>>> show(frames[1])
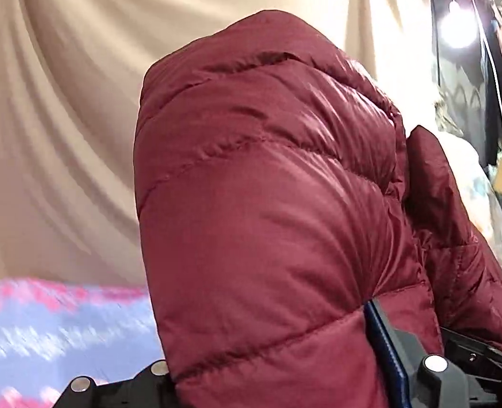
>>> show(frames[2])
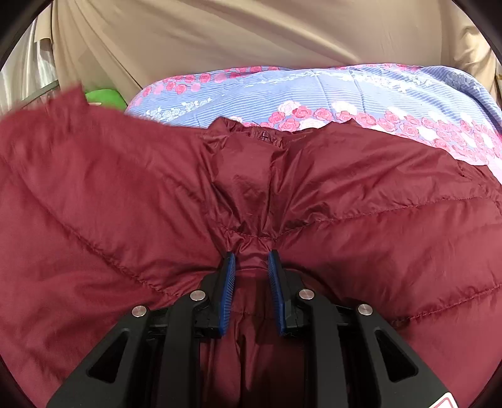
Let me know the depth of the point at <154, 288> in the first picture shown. Approximately 9.1 centimetres
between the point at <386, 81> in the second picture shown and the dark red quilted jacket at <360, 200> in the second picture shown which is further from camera The point at <386, 81> in the second picture shown
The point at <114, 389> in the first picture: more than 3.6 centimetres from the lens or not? Yep
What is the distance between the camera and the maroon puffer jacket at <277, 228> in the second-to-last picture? Approximately 8.9 centimetres
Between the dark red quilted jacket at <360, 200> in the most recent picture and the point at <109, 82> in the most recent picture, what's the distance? Approximately 80.6 centimetres
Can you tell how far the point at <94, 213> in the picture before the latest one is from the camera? Approximately 53.3 centimetres
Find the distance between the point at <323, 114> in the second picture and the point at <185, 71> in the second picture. Approximately 43.4 centimetres
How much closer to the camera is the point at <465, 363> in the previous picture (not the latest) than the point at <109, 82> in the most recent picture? 32.7 centimetres
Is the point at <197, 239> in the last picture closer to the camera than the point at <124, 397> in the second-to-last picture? Nope
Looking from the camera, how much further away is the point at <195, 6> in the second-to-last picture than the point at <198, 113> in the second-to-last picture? Approximately 36.9 centimetres
